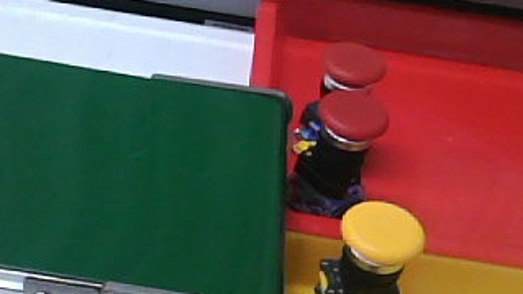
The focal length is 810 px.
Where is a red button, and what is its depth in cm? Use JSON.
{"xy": [354, 64], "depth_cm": 46.0}
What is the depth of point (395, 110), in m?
0.558
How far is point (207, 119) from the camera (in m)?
0.425
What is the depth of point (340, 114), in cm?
42.6
